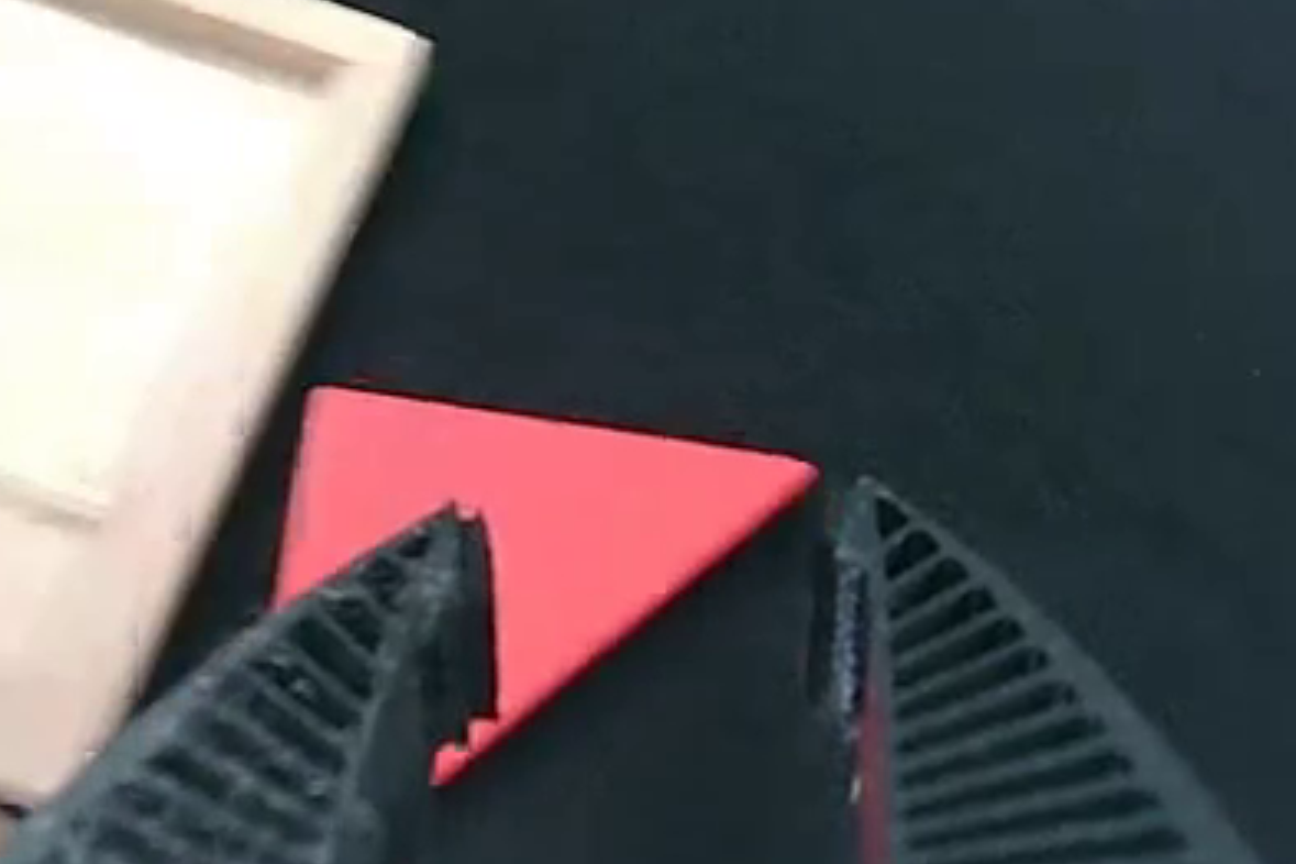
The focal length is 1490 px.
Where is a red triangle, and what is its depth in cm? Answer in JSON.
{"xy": [532, 532], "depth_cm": 18.9}
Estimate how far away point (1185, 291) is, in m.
0.244
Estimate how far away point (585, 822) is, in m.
0.180
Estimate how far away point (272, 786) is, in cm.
9.8
